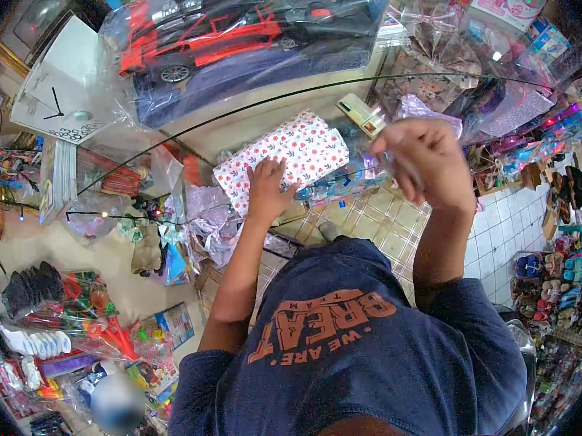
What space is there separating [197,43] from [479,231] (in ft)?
7.03

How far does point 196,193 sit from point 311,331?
0.73 meters

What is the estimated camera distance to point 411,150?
0.18 m

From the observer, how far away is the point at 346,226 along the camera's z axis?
4.765 ft

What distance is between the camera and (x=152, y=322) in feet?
2.99

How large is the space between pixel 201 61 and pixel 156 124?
79 mm

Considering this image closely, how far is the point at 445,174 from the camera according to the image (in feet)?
0.57

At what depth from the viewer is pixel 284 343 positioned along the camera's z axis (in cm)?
25.3

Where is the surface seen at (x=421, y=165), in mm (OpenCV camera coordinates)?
(122, -48, 178)

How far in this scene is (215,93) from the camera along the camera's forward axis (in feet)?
0.58

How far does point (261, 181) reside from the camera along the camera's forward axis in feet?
1.65

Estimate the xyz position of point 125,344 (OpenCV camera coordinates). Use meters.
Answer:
(-0.612, 0.476, 0.555)

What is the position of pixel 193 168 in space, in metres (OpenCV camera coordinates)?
(-0.354, -0.179, 0.741)

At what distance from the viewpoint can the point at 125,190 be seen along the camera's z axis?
0.54 metres

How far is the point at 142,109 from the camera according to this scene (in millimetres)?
161

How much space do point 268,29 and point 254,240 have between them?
388mm
